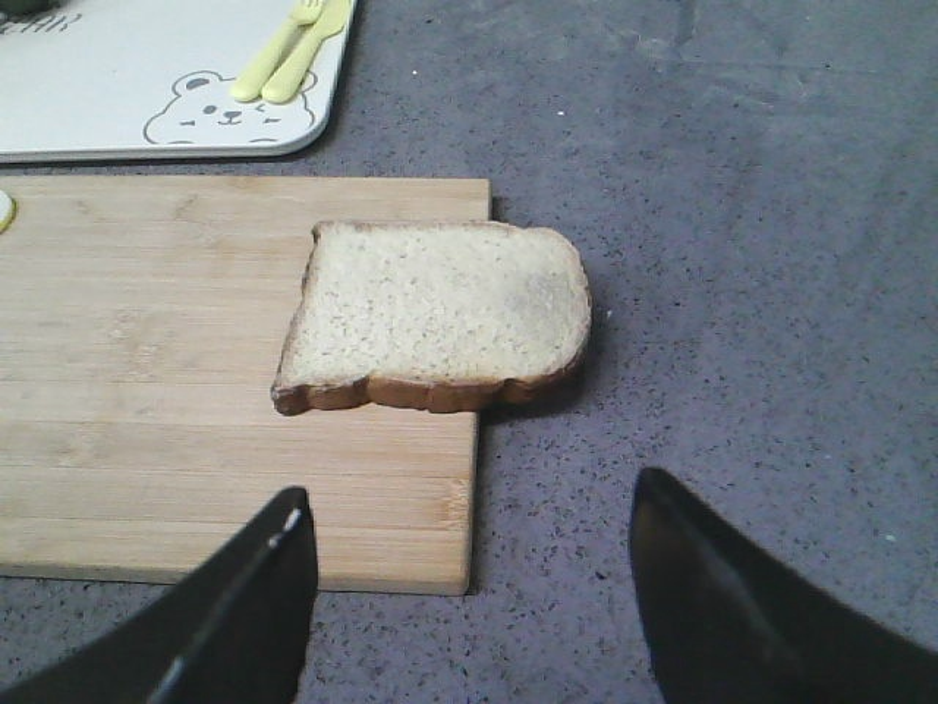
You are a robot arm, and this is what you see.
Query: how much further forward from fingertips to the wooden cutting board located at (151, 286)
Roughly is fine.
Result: About 0.26 metres.
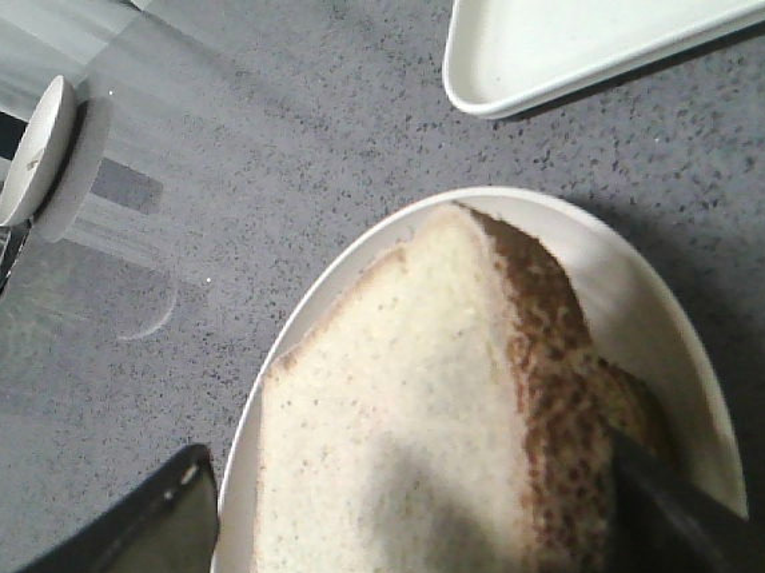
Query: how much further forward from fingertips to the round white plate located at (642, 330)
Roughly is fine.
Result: About 0.05 metres.
